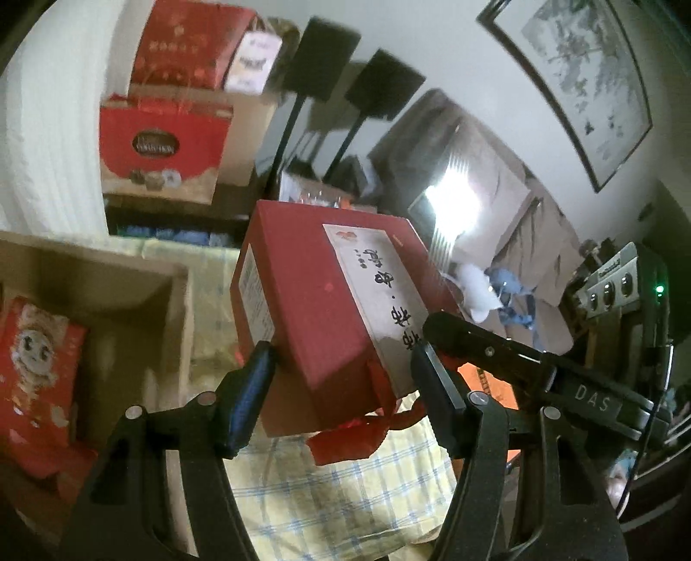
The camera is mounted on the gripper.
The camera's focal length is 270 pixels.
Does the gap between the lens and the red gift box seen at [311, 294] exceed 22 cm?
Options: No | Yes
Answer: No
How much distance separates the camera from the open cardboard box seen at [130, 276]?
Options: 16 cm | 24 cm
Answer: 16 cm
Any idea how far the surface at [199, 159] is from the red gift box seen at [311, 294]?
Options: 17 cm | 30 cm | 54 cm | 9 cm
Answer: 54 cm
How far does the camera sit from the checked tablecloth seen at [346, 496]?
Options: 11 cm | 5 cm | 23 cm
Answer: 23 cm
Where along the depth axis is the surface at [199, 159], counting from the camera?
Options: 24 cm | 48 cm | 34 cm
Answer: 48 cm
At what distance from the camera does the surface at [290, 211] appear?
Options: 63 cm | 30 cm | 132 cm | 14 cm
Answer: 14 cm
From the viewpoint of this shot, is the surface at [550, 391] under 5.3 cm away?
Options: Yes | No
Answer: No
